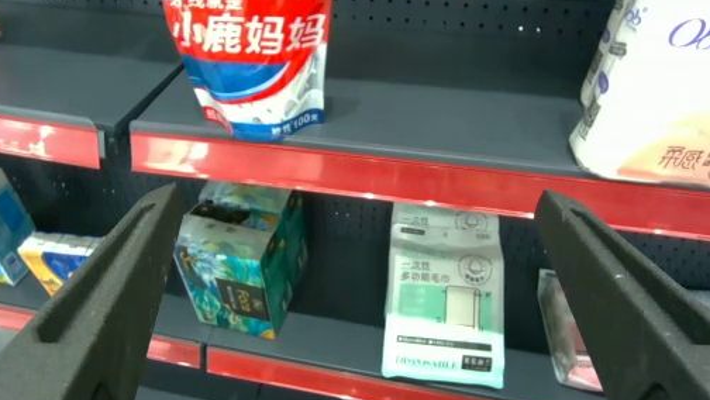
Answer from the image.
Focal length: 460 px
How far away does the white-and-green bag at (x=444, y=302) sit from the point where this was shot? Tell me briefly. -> About 659 mm from the camera.
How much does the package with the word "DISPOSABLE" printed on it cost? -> Can't tell; no price is visible.
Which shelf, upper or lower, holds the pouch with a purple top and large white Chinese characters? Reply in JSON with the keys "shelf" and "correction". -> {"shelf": "upper", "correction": "The pouch's top is red, not purple."}
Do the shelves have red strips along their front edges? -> Yes, they do.
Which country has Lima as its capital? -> Peru
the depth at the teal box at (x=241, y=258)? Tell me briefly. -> Approximately 562 mm.
